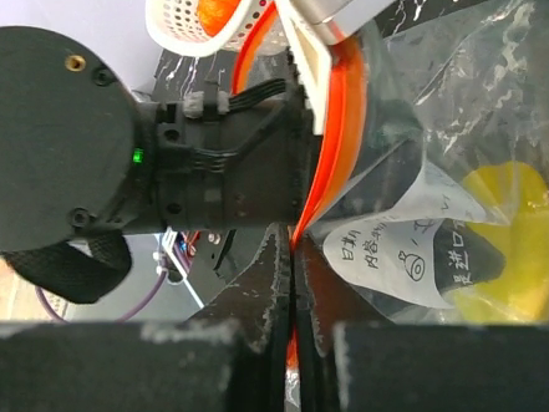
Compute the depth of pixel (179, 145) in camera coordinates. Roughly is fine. 19 cm
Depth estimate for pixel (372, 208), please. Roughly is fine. 16 cm
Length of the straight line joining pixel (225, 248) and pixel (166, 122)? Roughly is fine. 32 cm
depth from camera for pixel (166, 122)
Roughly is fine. 19 cm
